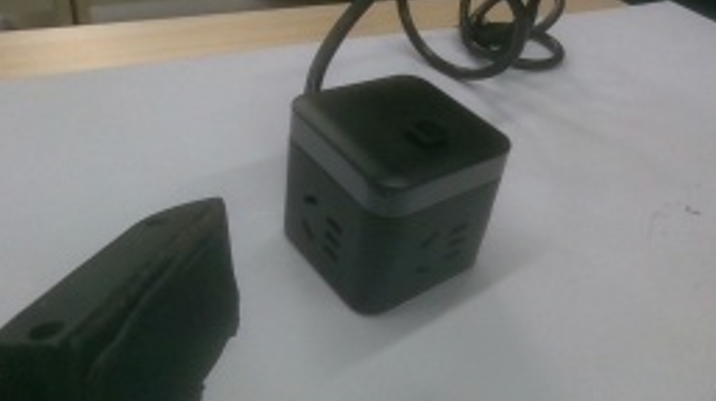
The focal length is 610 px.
Am I right that the black cube power strip at (399, 160) is wider than 4 inches? Write 1 for yes and 0 for no.
0
Along the viewing direction, how far away is the black cube power strip at (399, 160)? Roughly is fine.
About 7 inches.
